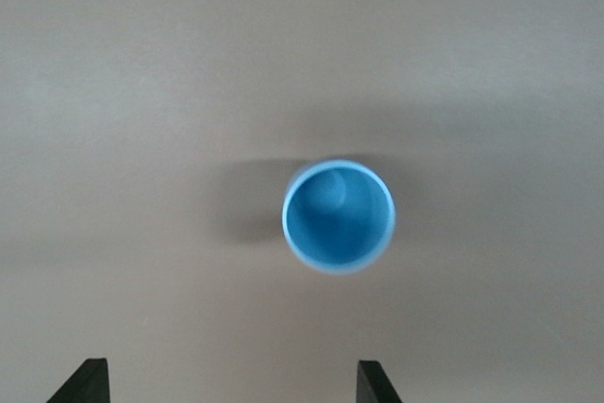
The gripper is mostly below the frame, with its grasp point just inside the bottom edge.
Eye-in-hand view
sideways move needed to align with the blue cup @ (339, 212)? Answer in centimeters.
From here, 8.3 centimeters to the right.
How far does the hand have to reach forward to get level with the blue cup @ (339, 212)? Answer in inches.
9.0 inches.
